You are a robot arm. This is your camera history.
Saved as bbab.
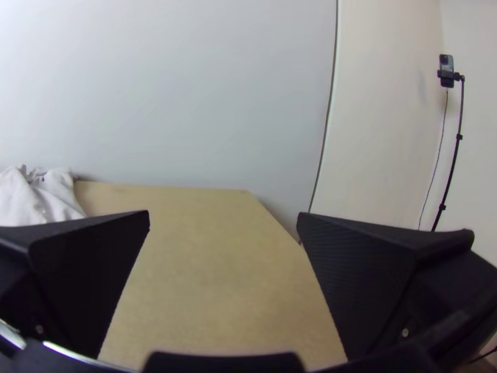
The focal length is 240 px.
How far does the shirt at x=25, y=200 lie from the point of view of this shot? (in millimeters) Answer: 233 mm.
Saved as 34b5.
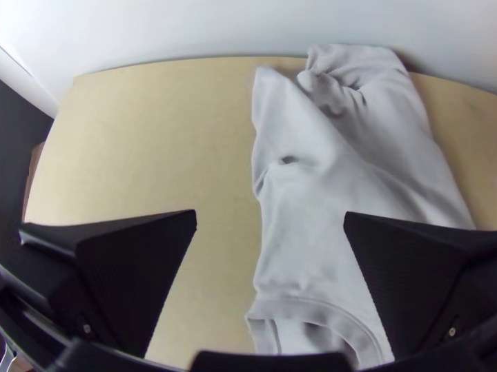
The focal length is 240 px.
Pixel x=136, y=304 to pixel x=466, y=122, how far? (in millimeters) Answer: 359 mm.
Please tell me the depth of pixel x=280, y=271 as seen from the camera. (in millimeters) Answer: 228 mm.
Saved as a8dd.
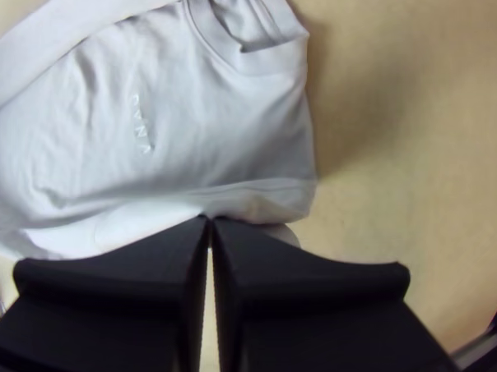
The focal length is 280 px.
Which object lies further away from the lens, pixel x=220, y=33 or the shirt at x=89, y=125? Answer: The shirt at x=89, y=125.
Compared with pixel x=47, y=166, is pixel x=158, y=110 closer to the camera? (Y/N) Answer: Y.
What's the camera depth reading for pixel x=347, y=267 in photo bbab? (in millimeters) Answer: 73 mm.
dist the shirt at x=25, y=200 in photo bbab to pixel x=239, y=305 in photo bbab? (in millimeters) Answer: 331 mm.
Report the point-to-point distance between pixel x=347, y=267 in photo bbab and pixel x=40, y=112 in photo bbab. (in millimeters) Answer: 661 mm.
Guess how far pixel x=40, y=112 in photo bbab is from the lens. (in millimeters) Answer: 394 mm.
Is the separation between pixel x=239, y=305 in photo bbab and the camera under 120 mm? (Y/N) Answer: N.
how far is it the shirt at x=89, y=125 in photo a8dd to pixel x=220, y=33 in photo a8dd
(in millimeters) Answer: 163 mm.
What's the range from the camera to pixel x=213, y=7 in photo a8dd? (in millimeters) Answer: 206 mm.
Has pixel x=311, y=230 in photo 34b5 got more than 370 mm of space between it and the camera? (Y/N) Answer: N.
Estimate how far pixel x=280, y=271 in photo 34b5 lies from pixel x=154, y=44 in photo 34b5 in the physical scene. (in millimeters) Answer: 421 mm.
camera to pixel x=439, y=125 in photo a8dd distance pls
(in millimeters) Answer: 192 mm.
